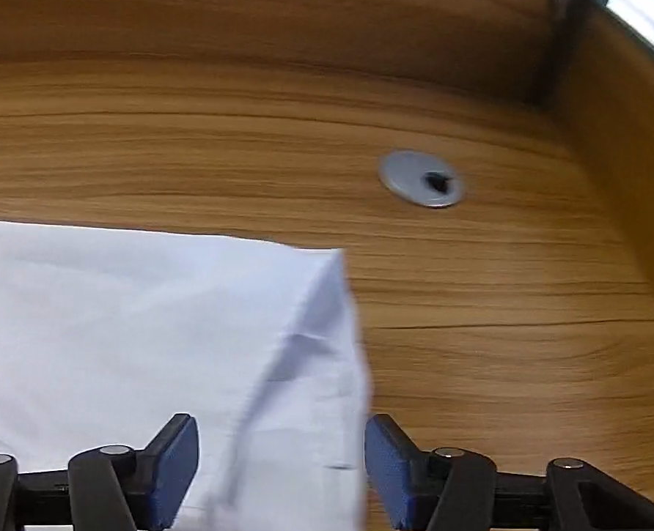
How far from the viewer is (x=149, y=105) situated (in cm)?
37.9

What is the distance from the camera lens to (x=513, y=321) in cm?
30.2

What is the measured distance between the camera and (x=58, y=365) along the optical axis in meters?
0.212

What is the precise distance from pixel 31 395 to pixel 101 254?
87mm

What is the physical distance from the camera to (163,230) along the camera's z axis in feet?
0.962

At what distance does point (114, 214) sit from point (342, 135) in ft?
0.584

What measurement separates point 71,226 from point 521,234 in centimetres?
28.5

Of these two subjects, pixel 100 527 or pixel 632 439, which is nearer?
pixel 100 527

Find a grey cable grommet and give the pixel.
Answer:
(421,179)

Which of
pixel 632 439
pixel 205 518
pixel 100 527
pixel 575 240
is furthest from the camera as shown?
pixel 575 240

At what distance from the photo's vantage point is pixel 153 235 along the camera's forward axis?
276mm

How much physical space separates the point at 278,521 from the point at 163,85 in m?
0.338

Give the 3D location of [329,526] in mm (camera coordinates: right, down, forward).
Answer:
(2, 104, 200)

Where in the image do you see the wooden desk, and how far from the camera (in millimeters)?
[517,316], 305 millimeters

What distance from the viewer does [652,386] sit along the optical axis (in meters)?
0.290

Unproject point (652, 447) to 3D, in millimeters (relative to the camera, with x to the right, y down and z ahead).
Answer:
(189, 100, 259)

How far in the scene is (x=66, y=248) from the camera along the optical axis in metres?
0.255

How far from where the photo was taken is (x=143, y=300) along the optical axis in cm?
24.9

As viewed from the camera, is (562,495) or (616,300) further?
(616,300)
